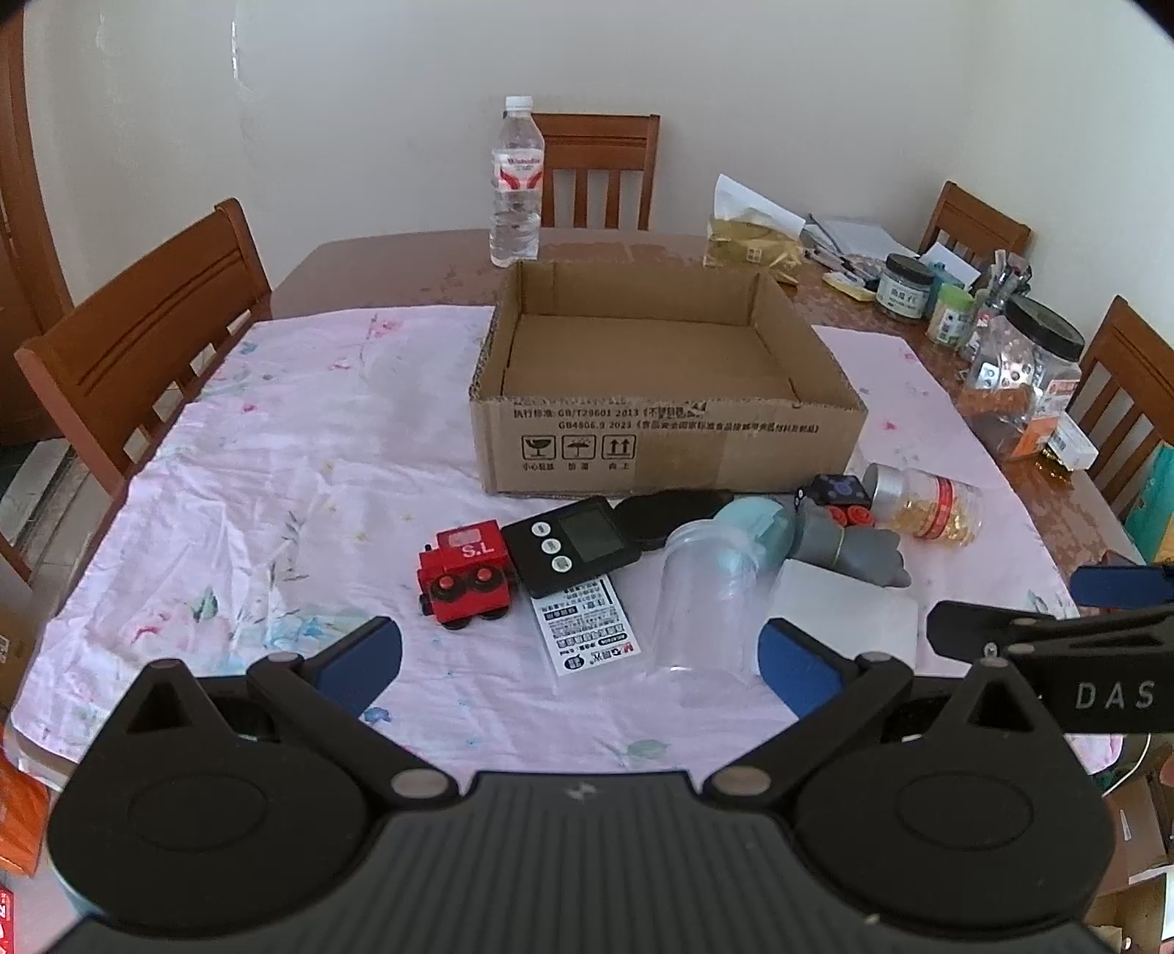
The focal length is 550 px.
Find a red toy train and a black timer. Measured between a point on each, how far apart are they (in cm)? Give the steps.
Red toy train: pixel (462, 577), depth ≈ 28.1 cm
Black timer: pixel (572, 544), depth ≈ 30.8 cm
Offset in the image plane ≈ 5.9 cm
Depth offset = 30.8 - 28.1 = 2.7 cm
Total distance = √(offset in the image plane² + depth offset²) = √(5.9² + 2.7²) = 6.5 cm
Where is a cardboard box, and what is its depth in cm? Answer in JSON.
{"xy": [617, 379], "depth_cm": 43.5}
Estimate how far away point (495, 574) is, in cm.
28.2
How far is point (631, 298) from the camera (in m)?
0.511
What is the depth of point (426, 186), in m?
1.243
